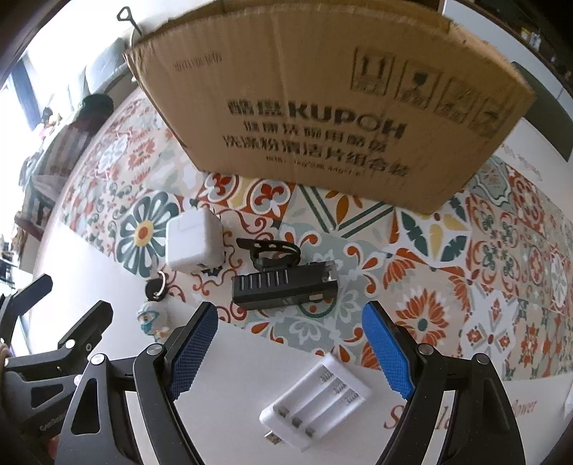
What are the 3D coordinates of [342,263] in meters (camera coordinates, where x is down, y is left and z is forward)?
(0.013, -0.041, 0.168)

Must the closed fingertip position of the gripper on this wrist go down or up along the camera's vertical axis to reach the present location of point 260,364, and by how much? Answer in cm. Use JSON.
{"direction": "down", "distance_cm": 5.3}

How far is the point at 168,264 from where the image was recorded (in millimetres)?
152

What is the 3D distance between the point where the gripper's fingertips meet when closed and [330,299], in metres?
0.04

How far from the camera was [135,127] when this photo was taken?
0.864 ft

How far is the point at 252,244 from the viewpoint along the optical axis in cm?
16.8

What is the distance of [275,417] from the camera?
0.400 feet

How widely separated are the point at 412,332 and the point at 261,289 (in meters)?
0.12

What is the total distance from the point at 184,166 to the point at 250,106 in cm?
14.1

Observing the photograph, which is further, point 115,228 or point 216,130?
point 115,228

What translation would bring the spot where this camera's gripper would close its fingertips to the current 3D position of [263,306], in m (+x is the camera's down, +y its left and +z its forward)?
(0.006, 0.020, 0.023)

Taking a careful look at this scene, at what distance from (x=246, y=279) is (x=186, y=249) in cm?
5.2

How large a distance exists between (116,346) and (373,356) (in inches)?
9.63

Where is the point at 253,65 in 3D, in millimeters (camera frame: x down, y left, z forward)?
(-90, 18, 82)

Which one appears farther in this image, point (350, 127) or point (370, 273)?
point (370, 273)

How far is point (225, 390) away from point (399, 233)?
19.3 centimetres

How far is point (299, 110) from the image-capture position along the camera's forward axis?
0.11m

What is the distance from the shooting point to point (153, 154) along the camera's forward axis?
0.23 meters

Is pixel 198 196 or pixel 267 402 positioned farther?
pixel 198 196

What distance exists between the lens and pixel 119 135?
10.51 inches

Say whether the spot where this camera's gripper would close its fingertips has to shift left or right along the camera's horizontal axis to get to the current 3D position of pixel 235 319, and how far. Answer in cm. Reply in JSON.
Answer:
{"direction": "left", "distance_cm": 4.3}

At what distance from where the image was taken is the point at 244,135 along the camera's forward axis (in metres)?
0.14

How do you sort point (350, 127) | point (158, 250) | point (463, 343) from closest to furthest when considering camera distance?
point (350, 127), point (463, 343), point (158, 250)

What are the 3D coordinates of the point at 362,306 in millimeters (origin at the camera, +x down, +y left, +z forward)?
(46, -55, 156)

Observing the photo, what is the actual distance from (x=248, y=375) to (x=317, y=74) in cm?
19.7

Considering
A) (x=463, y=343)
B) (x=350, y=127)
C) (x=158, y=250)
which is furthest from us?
(x=158, y=250)

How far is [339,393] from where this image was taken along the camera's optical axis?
0.13m
